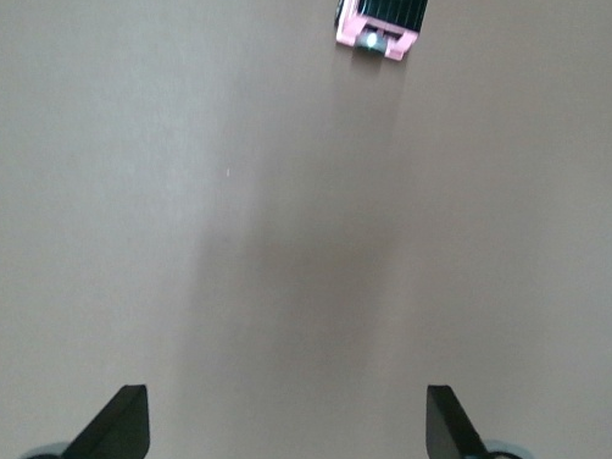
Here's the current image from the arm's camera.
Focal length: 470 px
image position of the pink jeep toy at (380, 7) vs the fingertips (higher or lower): higher
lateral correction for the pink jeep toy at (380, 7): right
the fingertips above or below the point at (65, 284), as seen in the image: below
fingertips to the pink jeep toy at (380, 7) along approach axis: 116mm
